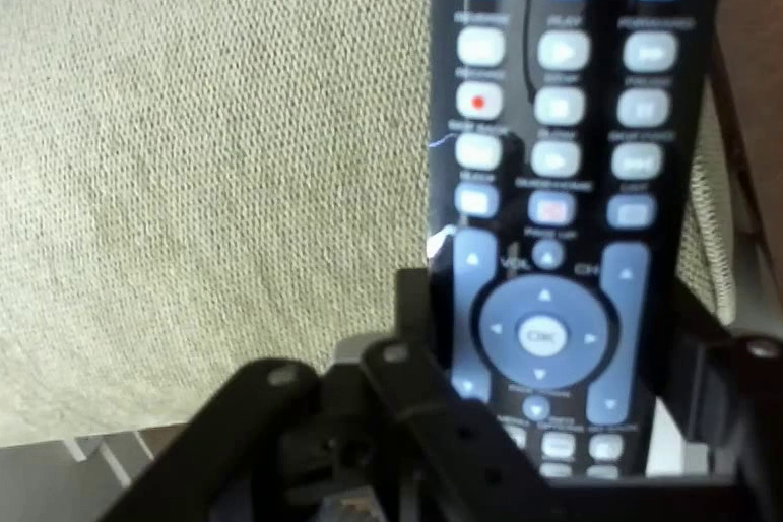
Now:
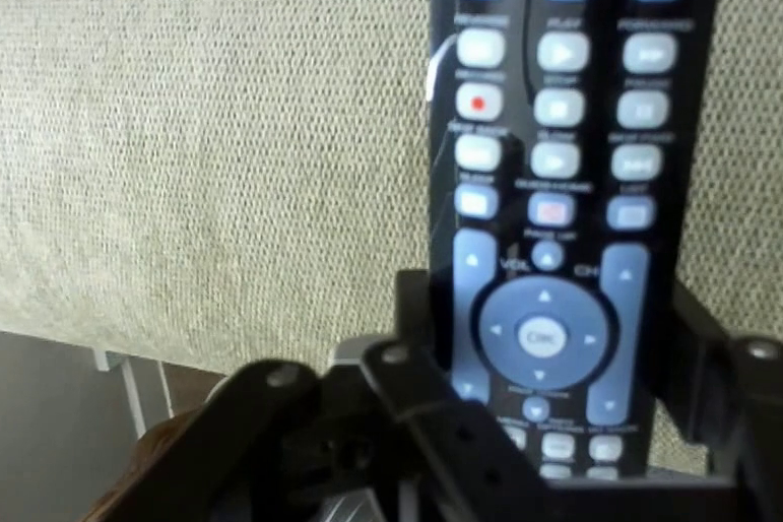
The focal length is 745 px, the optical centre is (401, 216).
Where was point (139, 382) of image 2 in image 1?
[123, 459]
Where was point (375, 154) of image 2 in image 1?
[76, 231]
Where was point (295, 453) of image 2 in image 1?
on the gripper
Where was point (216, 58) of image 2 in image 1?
out of view
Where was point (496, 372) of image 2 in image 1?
moved
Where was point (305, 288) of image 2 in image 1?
[78, 353]
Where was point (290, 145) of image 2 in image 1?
[15, 244]
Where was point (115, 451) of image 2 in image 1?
out of view
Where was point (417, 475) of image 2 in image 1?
on the gripper
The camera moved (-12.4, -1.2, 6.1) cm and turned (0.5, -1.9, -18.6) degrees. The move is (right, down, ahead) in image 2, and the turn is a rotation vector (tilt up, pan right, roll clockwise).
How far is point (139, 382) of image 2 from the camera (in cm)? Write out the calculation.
Match in image 1: (123, 459)
Lens distortion: small
Corrected for the turn = (123, 459) rotated by (-0.5, 1.9, 18.6) degrees = (87, 366)
Disparity in x = 87 - 139 = -52 px
Pixels from centre = 87 - 401 = -314 px
Depth = (focal length * move right - pixels from centre * move ahead) / disparity = (745 * (-12.4) - (-314) * 6.1) / (-52) = (-9238 - (-1915.4)) / (-52) = -7322.6 / (-52) = 140.8 cm
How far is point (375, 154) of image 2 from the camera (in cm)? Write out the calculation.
Match in image 1: (76, 231)
Lens distortion: small
Corrected for the turn = (76, 231) rotated by (-0.5, 1.9, 18.6) degrees = (116, 138)
Disparity in x = 116 - 375 = -259 px
Pixels from centre = 116 - 401 = -285 px
Depth = (focal length * move right - pixels from centre * move ahead) / disparity = (745 * (-12.4) - (-285) * 6.1) / (-259) = (-9238 - (-1738.5)) / (-259) = -7499.5 / (-259) = 29.0 cm
